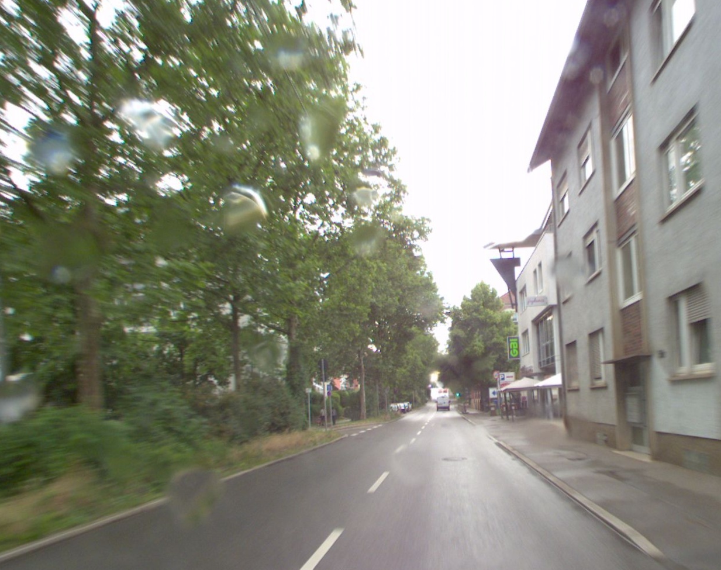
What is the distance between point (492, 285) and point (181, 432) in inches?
2126

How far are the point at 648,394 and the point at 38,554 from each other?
10782mm

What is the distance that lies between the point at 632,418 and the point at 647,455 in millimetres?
1624

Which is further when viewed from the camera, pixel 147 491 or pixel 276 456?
pixel 276 456

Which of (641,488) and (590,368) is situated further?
(590,368)

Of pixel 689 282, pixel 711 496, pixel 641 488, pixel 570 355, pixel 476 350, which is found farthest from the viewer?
pixel 476 350

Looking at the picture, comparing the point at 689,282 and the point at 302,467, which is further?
the point at 302,467

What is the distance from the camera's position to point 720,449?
820cm

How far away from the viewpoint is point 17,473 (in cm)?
878

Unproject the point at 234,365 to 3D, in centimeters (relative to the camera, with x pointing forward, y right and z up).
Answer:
(1876, -393, -260)

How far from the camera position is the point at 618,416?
13.2m

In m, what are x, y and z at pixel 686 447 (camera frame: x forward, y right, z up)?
(9.47, 6.03, -2.89)

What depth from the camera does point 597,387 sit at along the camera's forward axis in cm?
1531

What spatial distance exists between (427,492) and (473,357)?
176ft

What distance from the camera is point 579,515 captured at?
645 centimetres

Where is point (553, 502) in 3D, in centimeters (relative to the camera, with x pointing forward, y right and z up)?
(746, 277, -304)

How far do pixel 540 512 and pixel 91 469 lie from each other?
256 inches

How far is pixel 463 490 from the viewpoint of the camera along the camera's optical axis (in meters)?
8.94

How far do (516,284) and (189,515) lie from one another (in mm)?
40027

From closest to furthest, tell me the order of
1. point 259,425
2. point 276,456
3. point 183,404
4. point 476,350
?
point 183,404, point 276,456, point 259,425, point 476,350

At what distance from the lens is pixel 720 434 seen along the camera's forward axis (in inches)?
321

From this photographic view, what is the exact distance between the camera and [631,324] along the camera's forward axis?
13.0 metres

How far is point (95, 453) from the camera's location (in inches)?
355
